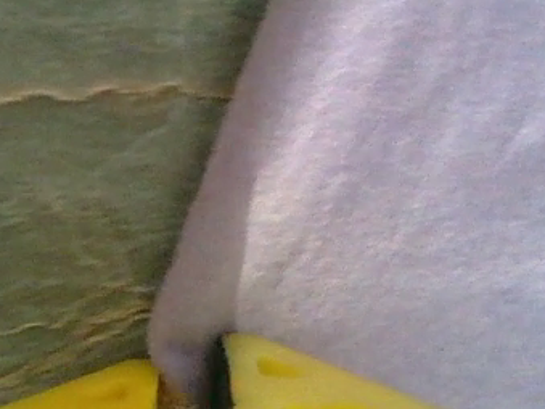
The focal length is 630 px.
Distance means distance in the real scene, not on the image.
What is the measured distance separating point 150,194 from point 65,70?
0.065ft

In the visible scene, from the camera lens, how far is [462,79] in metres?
0.089

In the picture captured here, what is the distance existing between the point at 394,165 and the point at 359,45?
18 millimetres

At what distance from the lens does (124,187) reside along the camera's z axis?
8.1 cm

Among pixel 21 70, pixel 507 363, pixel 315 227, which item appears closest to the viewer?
pixel 21 70

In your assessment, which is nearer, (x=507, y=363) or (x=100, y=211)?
(x=100, y=211)

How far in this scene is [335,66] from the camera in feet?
0.268

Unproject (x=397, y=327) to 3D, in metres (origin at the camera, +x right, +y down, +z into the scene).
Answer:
(0.019, 0.019, 0.104)

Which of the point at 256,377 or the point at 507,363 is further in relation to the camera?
the point at 507,363

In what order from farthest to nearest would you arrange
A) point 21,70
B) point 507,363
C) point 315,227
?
1. point 507,363
2. point 315,227
3. point 21,70

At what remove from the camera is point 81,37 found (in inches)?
2.81

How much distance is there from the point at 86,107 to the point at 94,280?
2.5cm

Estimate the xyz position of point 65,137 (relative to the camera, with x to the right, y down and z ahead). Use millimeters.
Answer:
(-26, -8, 76)

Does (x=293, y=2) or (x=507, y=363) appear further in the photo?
(x=507, y=363)

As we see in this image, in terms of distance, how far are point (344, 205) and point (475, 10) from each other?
31 mm

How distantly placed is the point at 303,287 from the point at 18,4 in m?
0.055

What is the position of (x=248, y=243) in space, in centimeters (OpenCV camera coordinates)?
(-0.4, 0.5, 8.9)

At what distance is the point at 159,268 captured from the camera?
0.087 m

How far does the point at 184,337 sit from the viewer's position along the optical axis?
91 millimetres

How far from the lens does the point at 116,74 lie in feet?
0.245

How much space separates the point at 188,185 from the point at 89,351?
28 millimetres

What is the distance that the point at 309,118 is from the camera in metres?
0.084

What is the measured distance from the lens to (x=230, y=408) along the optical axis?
0.243ft
